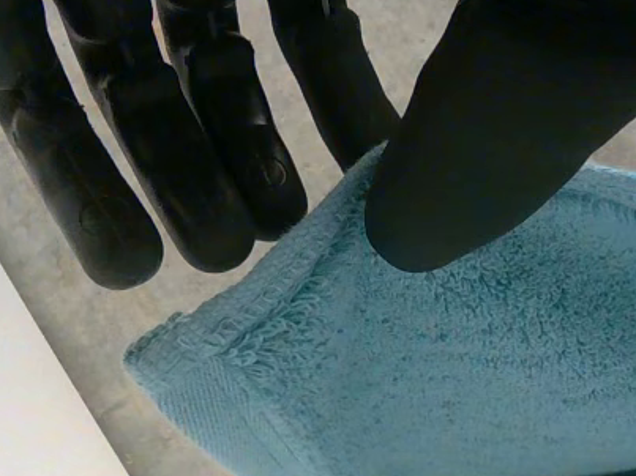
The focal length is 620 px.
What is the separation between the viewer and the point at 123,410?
2.070ft

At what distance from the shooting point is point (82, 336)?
62.9cm

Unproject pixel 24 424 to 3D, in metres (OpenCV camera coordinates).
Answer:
(-0.244, 0.155, 0.492)

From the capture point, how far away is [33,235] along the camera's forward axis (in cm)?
62.6

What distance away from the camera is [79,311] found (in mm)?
628

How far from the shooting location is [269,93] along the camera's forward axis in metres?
0.633

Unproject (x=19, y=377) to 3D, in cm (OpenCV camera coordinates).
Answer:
(-26.4, 12.3, 52.6)

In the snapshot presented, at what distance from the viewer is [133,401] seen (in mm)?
630

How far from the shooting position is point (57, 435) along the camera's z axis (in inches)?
20.83

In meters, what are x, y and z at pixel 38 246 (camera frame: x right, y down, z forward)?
(-0.289, 0.009, 0.626)

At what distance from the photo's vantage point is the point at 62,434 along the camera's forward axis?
21.23 inches

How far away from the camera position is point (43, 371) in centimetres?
56.9
